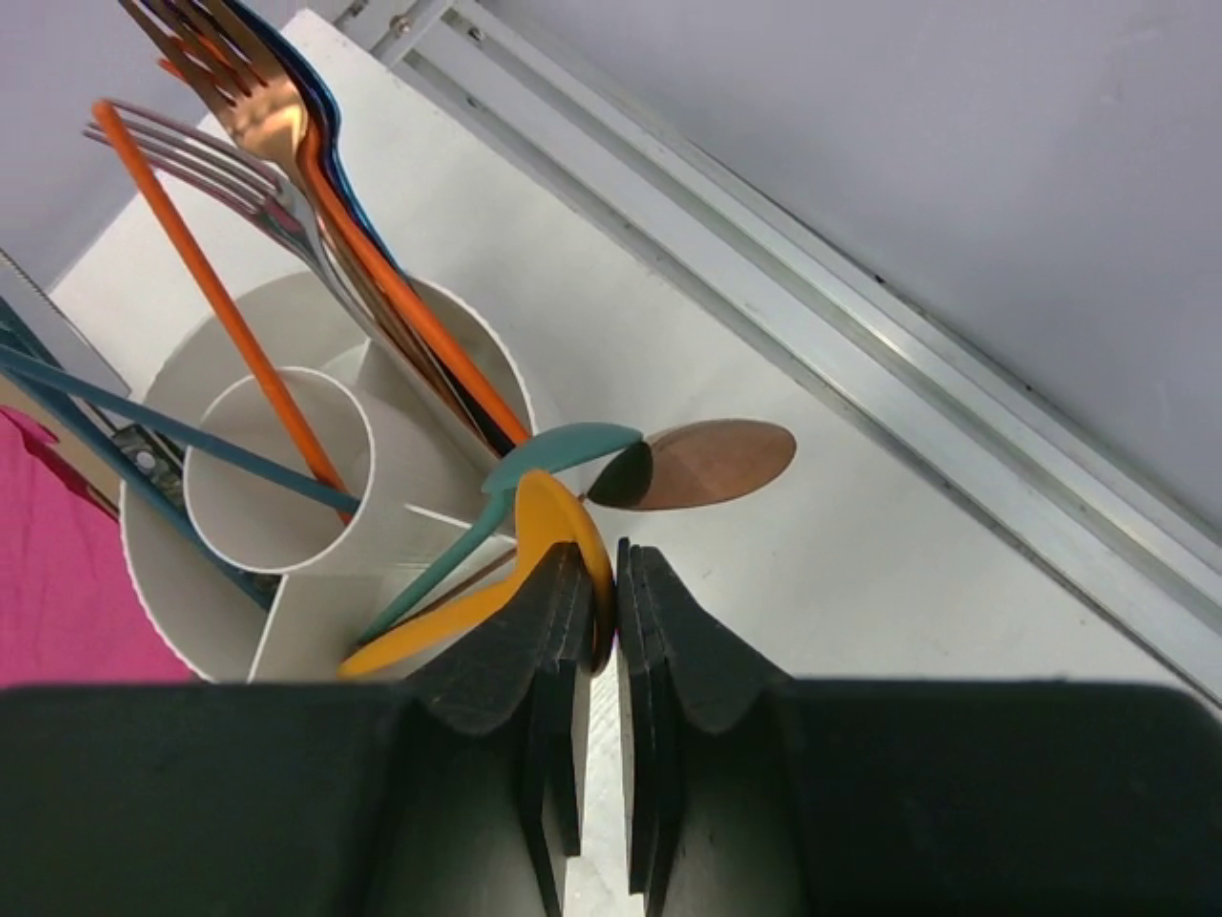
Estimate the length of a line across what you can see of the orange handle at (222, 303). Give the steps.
Actual size: about 13.0 cm
Opposite edges: (98, 101), (334, 487)
Apparent size = sqrt((334 - 98)^2 + (487 - 101)^2) = 452 px
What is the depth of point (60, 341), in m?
0.234
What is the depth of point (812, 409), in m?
0.319
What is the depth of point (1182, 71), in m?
0.170
